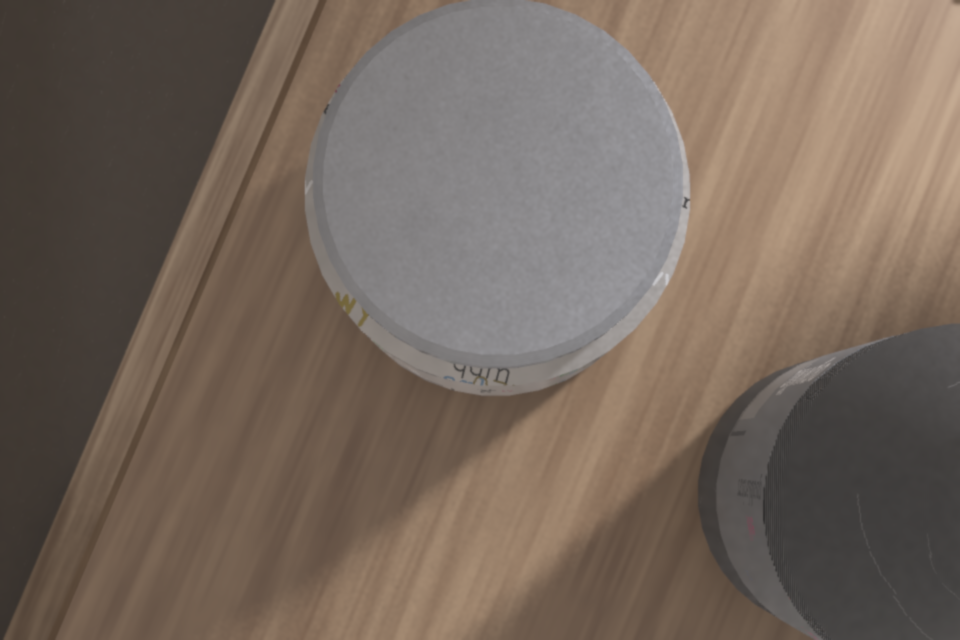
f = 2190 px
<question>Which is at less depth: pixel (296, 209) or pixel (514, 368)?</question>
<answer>pixel (514, 368)</answer>
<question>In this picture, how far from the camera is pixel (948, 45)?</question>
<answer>492 millimeters</answer>
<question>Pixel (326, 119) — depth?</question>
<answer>395 millimeters</answer>
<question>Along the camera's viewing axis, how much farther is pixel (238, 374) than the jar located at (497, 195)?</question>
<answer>95 millimeters</answer>
